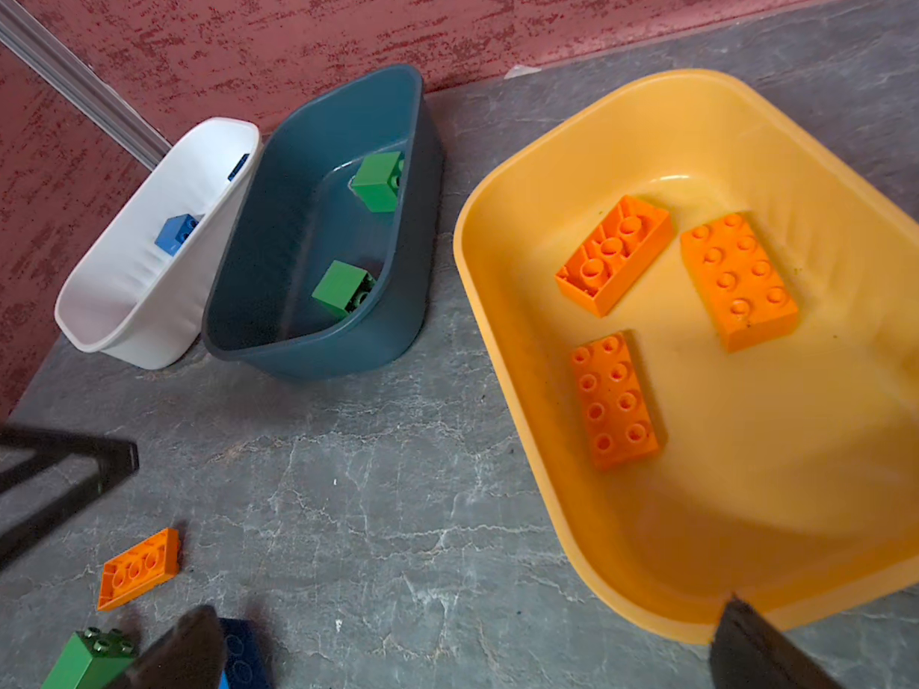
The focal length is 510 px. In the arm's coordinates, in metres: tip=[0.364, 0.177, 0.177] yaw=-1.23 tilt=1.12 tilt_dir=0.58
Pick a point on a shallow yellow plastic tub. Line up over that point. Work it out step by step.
Shallow yellow plastic tub: pixel (874, 445)
Spot straight below the gripper: (626, 676)
Gap right in the image ≈ 0.118 m
Gap up in the image ≈ 0.073 m
Image right, in the arm's axes = (cos(yaw), sin(yaw)) = (cos(-1.23), sin(-1.23)) = (0.334, -0.942)
Image up, in the arm's axes = (-sin(yaw), cos(yaw)) = (0.942, 0.334)
Move = gap right · image right + gap up · image up = 0.118 · (0.334, -0.942) + 0.073 · (0.942, 0.334) = (0.108, -0.087) m
Target = tip + move = (0.364, 0.177) + (0.108, -0.087) = (0.472, 0.090) m
Distance to move = √(0.108² + (-0.087)²) = 0.139 m
Already lined up (within 0.02 m)? 0.139 ≥ 0.02, so no
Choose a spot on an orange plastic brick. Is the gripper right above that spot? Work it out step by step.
Orange plastic brick: pixel (630, 237)
Spot straight below the gripper: (626, 676)
Gap right in the image ≈ 0.046 m
Gap up in the image ≈ 0.196 m
Image right, in the arm's axes = (cos(yaw), sin(yaw)) = (cos(-1.23), sin(-1.23)) = (0.334, -0.942)
Image up, in the arm's axes = (-sin(yaw), cos(yaw)) = (0.942, 0.334)
Move = gap right · image right + gap up · image up = 0.046 · (0.334, -0.942) + 0.196 · (0.942, 0.334) = (0.200, 0.022) m
Target = tip + move = (0.364, 0.177) + (0.200, 0.022) = (0.564, 0.199) m
Distance to move = √(0.200² + 0.022²) = 0.201 m
Lined up (within 0.02 m)? 0.201 ≥ 0.02, so no
